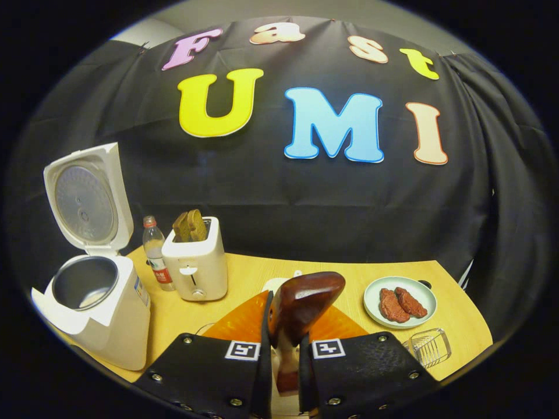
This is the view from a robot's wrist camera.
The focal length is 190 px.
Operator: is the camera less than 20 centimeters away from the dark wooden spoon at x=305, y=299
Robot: yes
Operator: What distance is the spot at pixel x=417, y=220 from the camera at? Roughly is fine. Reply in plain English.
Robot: The spot at pixel x=417, y=220 appears at a camera distance of 58 centimeters.
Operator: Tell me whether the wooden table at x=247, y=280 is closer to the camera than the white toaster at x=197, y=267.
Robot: no
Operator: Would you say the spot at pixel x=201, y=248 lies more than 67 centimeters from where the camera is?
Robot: no
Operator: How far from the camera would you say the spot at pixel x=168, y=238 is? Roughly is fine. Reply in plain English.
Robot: Along the camera's viewing axis, the spot at pixel x=168, y=238 is 36 centimeters out.
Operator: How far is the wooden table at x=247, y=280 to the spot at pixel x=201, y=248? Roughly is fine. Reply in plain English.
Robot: The distance from the wooden table at x=247, y=280 to the spot at pixel x=201, y=248 is 20 centimeters.
